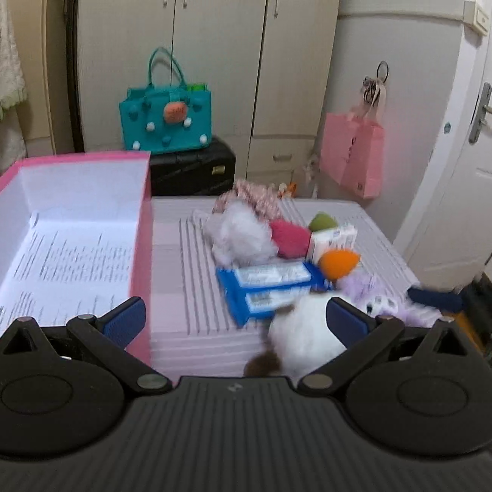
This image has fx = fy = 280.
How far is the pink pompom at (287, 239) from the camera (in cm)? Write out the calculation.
Real size ≈ 4.8 cm
Edge pixels: (283, 257), (291, 223)
Size in the image = √((291 − 283)² + (257 − 223)²) = 35 px
Depth = focal length × real size / size in the image = 280 × 4.8 / 35 = 38.4 cm
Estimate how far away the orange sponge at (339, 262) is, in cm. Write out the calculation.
Real size ≈ 3.7 cm
Edge pixels: (331, 249), (347, 274)
Size in the image = √((347 − 331)² + (274 − 249)²) = 30 px
Depth = focal length × real size / size in the image = 280 × 3.7 / 30 = 34.5 cm
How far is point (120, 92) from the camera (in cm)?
89.0
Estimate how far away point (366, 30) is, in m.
0.824
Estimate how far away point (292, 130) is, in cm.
123.2
